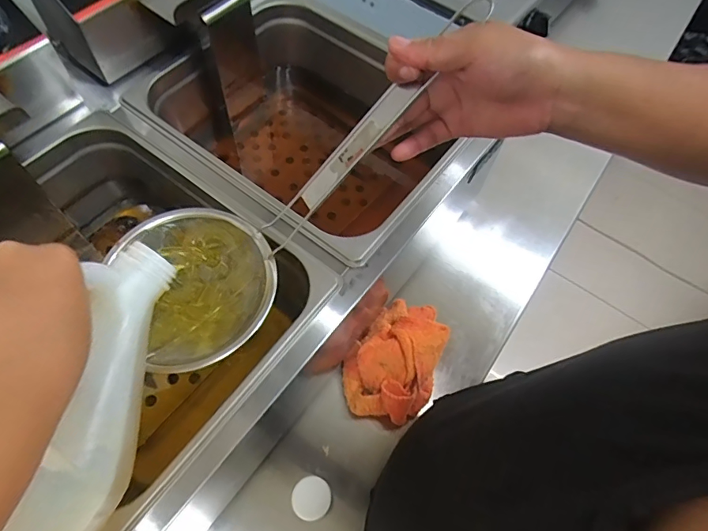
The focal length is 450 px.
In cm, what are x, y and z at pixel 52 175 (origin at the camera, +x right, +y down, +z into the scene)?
(-30.9, -9.3, 46.2)

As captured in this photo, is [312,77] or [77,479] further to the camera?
[312,77]

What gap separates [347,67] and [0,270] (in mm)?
491

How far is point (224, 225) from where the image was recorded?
0.38 meters

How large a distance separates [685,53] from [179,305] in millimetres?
1655

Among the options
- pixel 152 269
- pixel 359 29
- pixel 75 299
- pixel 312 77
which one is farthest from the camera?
pixel 312 77

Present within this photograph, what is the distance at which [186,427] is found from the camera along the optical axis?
45.0cm

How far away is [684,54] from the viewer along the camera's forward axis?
53.62 inches

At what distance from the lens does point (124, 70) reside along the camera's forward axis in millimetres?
477

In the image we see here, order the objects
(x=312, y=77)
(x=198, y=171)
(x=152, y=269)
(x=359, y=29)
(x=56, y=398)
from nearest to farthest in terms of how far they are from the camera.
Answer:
(x=56, y=398)
(x=152, y=269)
(x=198, y=171)
(x=359, y=29)
(x=312, y=77)

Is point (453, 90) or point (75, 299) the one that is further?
point (453, 90)

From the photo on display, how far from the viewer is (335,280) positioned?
40.0cm

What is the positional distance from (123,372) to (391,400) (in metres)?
0.28

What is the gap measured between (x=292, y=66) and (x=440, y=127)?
14.81 inches

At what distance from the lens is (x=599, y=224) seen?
151.8 centimetres

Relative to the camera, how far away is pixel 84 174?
0.48m

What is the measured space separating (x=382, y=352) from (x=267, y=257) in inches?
7.27

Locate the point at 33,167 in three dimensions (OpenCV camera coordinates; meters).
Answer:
(-0.319, -0.098, 0.450)

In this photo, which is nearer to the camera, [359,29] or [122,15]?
[122,15]

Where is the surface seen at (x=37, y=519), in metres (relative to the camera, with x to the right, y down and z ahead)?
(-0.150, 0.121, 0.214)

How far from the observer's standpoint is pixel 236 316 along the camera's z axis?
35.6 cm

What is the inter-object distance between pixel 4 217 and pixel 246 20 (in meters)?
0.32

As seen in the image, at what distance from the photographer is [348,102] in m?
0.62
